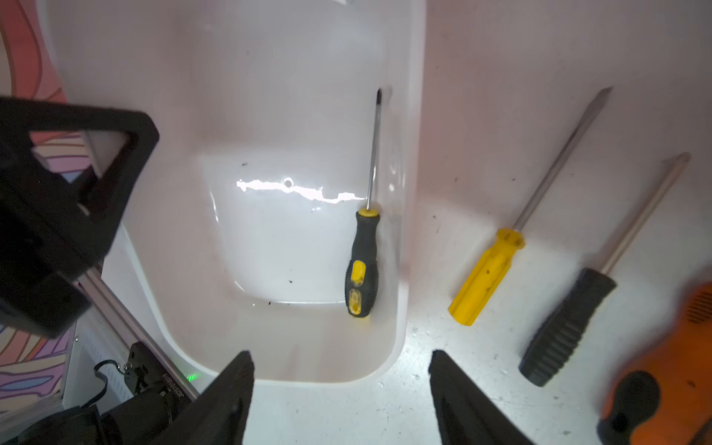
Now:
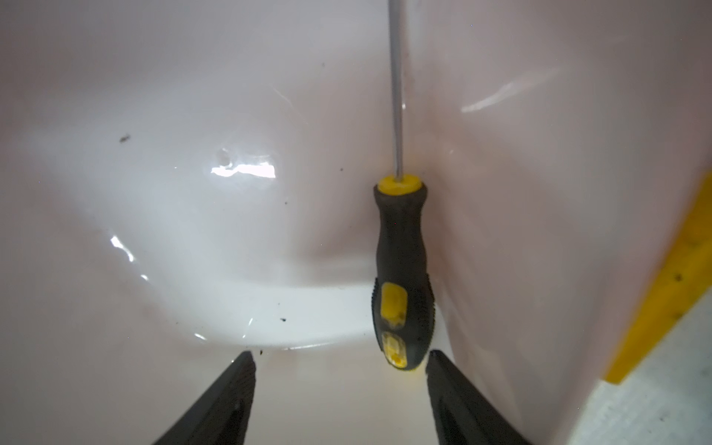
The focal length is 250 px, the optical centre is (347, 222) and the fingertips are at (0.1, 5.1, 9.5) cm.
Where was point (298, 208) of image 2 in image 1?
[317, 216]
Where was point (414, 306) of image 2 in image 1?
[368, 274]
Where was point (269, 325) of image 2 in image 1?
[280, 285]
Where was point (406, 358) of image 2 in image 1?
[361, 306]
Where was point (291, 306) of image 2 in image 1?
[297, 274]
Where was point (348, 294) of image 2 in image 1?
[333, 275]
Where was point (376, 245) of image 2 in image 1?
[352, 242]
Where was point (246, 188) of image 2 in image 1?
[294, 200]
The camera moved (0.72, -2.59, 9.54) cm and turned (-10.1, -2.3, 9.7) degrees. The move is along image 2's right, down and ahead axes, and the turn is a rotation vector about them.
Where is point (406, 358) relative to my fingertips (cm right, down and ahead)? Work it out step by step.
Match in image 1: (361, 306)
Lens distortion: small
Without the rotation = (361, 306) rotated by (10.1, 2.3, -9.7) degrees = (380, 255)
Disparity in y = 255 − 358 = -103 px
Pixels from centre = 255 − 222 = 33 px
Depth = (focal length × move down − pixels from centre × move ahead) ÷ disparity = (250 × (-2.59) − 33 × 9.54) ÷ (-103) = (-647.5 − 314.82) ÷ (-103) = -962.32 ÷ (-103) = 9.3 cm
Right of the camera ≈ 2.2 cm
Down from the camera ≈ 4.8 cm
From the fingertips = (right, down, depth) − fingertips = (2.2, 4.8, 9.3) − (0.1, 5.1, 9.5) = (2.1, -0.3, -0.2) cm
Between the fingers? maybe
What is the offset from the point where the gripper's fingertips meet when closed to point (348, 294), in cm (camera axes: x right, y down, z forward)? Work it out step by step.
Match in image 1: (333, 275)
Lens distortion: small
Without the rotation = (333, 275) rotated by (10.1, 2.3, -9.7) degrees = (348, 231)
Disparity in y = 231 − 294 = -63 px
Pixels from centre = 231 − 222 = 9 px
Depth = (focal length × move down − pixels from centre × move ahead) ÷ disparity = (250 × (-2.59) − 9 × 9.54) ÷ (-63) = (-647.5 − 85.86) ÷ (-63) = -733.36 ÷ (-63) = 11.6 cm
Right of the camera ≈ 0.0 cm
Down from the camera ≈ 3.2 cm
From the fingertips = (right, down, depth) − fingertips = (0.0, 3.2, 11.6) − (0.1, 5.1, 9.5) = (-0.1, -1.9, 2.1) cm
Between the fingers? no
